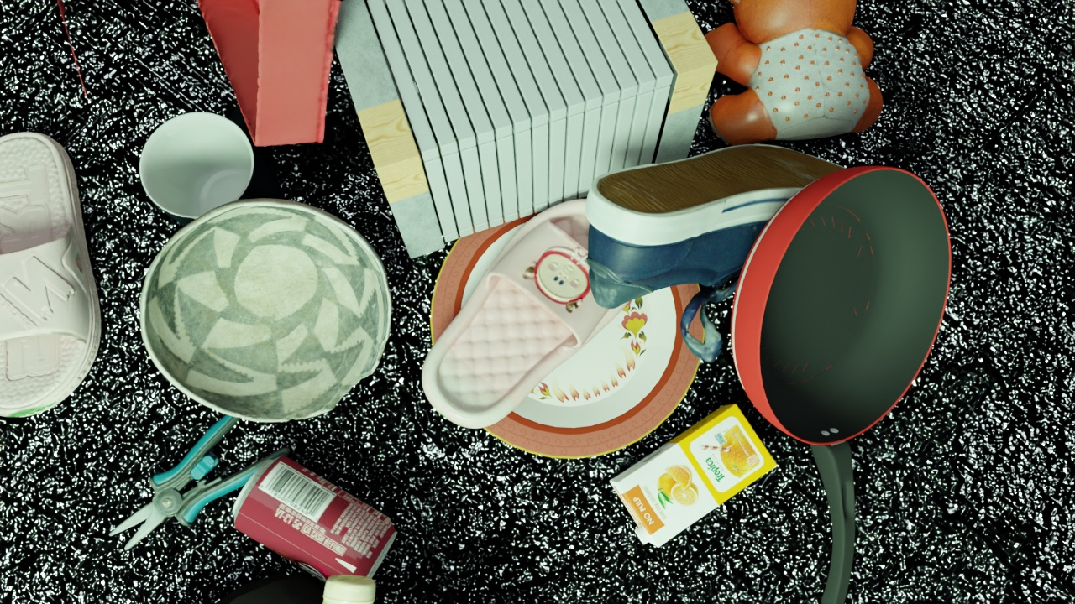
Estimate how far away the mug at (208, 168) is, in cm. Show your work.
Opposite edges: (145, 193), (265, 159)
Actual size across the line of sight ≈ 10.0 cm
Size in pixels = sqrt((265 - 145)^2 + (193 - 159)^2) = 125 px
Focal length ≈ 770 px
Distance = focal length * actual size / size in pixels = 770 * 10.0 / 125 = 61.6 cm
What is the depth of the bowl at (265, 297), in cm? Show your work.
Opposite edges: (140, 310), (391, 310)
Actual size across the line of sight ≈ 19.5 cm
Size in pixels = 391 - 140 = 251 px
Distance = focal length * actual size / size in pixels = 770 * 19.5 / 251 = 59.8 cm
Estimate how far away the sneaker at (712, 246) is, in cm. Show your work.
Opposite edges: (822, 159), (694, 354)
Actual size across the line of sight ≈ 18.9 cm
Size in pixels = sqrt((822 - 694)^2 + (354 - 159)^2) = 233 px
Distance = focal length * actual size / size in pixels = 770 * 18.9 / 233 = 62.5 cm
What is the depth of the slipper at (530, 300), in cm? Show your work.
Opposite edges: (425, 397), (587, 247)
Actual size across the line of sight ≈ 17.5 cm
Size in pixels = sqrt((587 - 425)^2 + (397 - 247)^2) = 221 px
Distance = focal length * actual size / size in pixels = 770 * 17.5 / 221 = 61.0 cm
